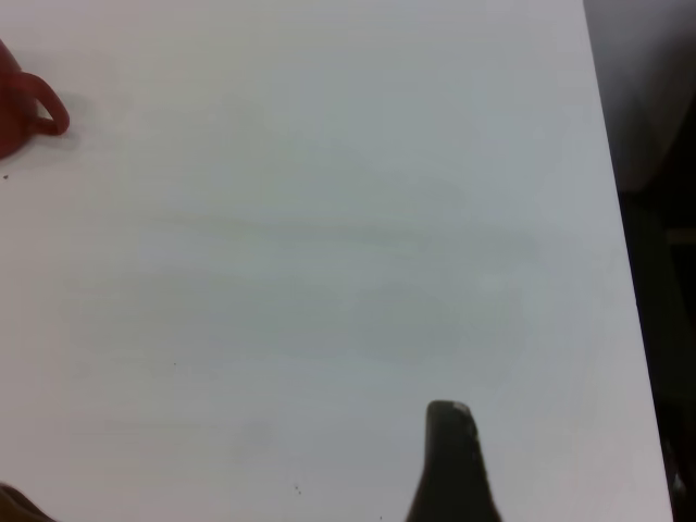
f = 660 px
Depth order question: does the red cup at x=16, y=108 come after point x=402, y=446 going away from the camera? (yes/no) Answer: Yes
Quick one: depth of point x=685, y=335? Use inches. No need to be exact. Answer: 32 in
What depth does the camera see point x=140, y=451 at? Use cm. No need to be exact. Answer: 46 cm
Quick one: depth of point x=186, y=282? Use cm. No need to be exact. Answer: 53 cm
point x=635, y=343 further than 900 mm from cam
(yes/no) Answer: No
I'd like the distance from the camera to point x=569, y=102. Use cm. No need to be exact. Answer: 63 cm
